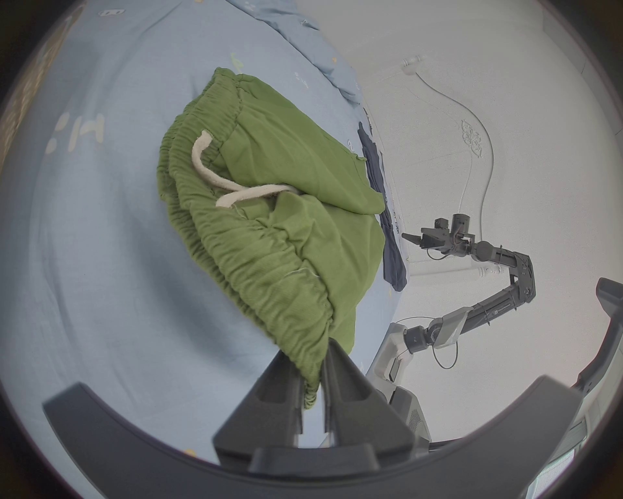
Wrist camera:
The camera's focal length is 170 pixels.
Query: What's the depth to the point at 159,215? Measure in cm.
Result: 8.7
Query: What's the depth to the point at 237,341? Measure in cm.
Result: 11.8
Query: What's the depth to the point at 400,275? Measure in cm.
Result: 61.4
Query: What's the depth to the point at 342,121? Measure in cm.
Result: 44.3
Query: What's the depth to the point at 240,320? Measure in cm.
Result: 12.5
